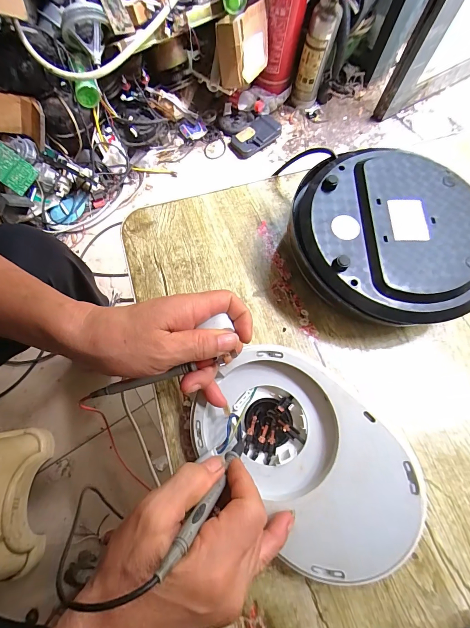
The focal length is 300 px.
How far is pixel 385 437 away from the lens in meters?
0.27

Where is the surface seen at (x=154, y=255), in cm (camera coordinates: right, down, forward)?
(-10.9, -7.8, 38.6)

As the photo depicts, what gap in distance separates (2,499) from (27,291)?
560 mm

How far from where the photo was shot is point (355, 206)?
1.152ft

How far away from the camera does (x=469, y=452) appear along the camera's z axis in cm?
33.3

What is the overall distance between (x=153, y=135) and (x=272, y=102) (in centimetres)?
47.8

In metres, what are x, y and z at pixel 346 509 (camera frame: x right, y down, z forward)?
(0.088, 0.160, 0.263)

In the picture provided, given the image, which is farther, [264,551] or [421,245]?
[421,245]

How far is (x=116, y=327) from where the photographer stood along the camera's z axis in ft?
0.71

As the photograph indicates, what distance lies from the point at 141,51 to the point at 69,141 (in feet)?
1.12

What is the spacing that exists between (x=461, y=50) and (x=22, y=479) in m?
1.84

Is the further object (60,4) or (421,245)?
(60,4)

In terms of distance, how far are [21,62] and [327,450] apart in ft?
3.66

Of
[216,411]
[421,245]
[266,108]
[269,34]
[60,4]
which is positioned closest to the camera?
[216,411]

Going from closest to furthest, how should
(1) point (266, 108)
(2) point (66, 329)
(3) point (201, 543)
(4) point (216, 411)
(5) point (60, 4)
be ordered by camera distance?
(3) point (201, 543), (2) point (66, 329), (4) point (216, 411), (5) point (60, 4), (1) point (266, 108)

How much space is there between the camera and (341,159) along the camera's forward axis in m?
0.37

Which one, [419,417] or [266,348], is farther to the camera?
[419,417]

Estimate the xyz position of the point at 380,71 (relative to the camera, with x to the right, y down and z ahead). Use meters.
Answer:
(0.549, -0.940, 1.208)

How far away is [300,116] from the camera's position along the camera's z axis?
115.0 centimetres

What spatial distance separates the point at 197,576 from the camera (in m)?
0.17

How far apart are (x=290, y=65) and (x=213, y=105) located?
0.30m

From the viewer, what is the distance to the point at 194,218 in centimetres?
41.5

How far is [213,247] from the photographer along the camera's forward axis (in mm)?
398
